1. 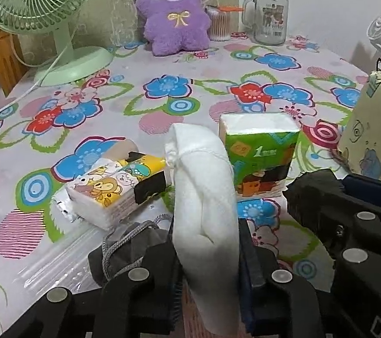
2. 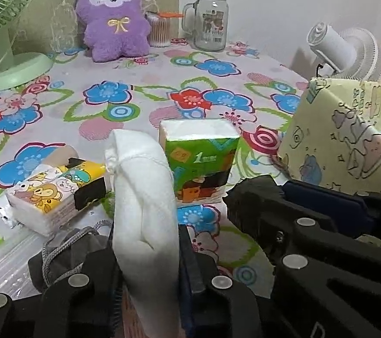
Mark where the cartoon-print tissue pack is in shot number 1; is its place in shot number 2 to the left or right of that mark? left
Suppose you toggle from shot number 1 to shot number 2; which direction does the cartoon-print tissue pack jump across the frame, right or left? left
